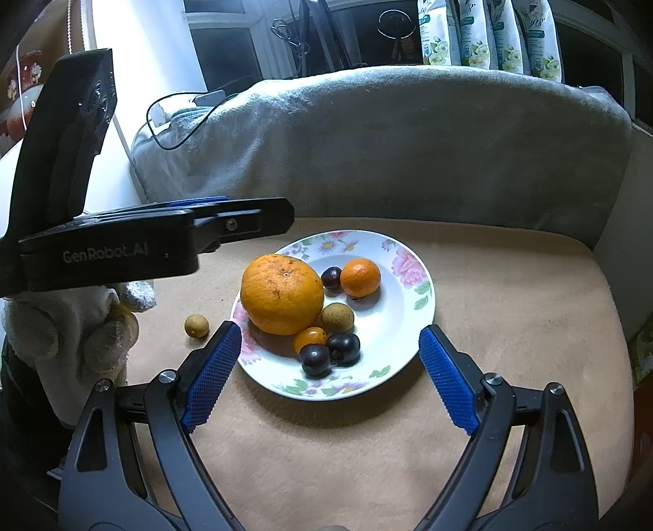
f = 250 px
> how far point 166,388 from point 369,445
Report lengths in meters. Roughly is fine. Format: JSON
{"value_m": 0.14}
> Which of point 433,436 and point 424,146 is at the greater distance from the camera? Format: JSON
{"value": "point 424,146"}
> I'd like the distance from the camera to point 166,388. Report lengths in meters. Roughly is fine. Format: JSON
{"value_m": 0.06}
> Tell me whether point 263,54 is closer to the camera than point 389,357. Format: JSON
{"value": false}
